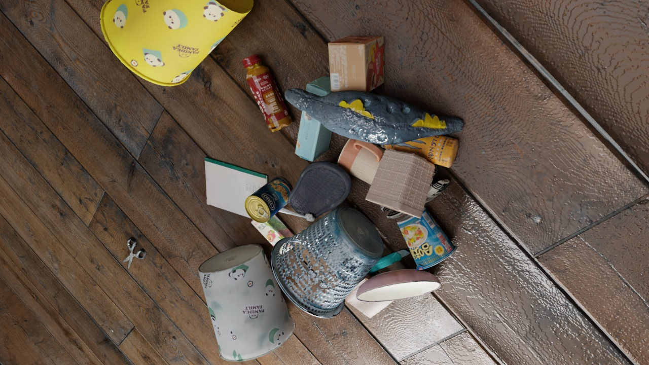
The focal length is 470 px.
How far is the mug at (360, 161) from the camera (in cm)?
98.1
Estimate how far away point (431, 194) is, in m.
0.951
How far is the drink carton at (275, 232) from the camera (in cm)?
123.9
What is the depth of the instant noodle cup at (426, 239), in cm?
100.1
